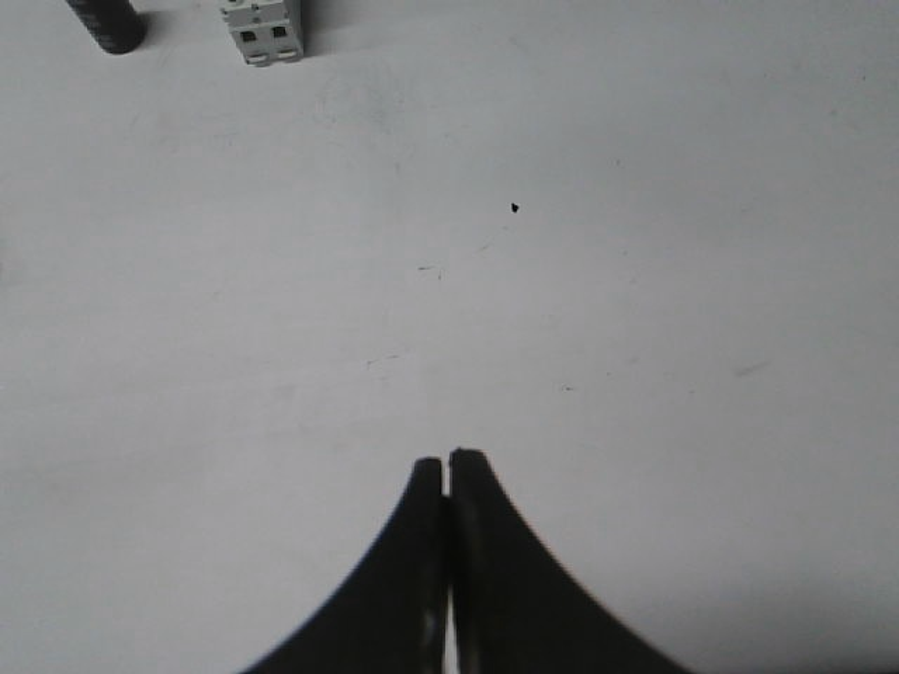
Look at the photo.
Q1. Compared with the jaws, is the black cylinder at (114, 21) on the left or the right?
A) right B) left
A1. B)

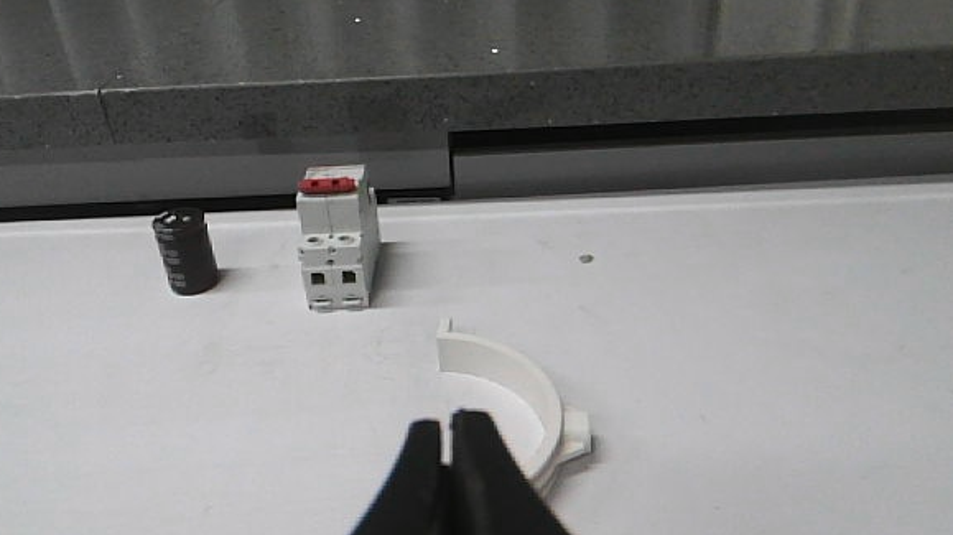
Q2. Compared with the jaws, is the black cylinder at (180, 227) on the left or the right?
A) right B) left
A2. B)

